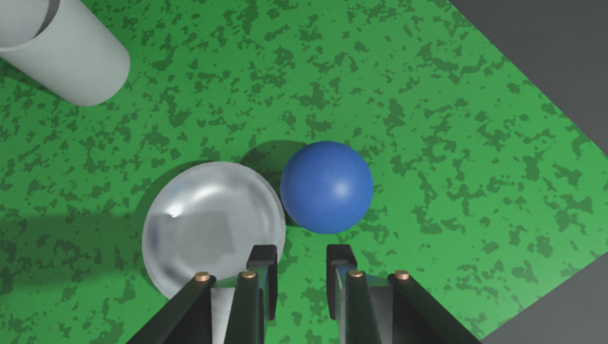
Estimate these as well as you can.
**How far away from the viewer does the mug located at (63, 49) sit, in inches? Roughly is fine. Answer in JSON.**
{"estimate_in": 11}

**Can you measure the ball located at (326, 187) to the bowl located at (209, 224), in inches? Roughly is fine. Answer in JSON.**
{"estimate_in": 4}

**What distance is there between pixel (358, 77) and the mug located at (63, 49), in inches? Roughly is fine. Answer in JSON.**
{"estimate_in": 8}

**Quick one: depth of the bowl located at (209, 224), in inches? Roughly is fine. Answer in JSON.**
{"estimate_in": 11}

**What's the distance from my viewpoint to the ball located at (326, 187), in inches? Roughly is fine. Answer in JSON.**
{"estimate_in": 9}

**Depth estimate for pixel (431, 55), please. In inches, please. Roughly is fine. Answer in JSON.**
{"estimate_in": 12}

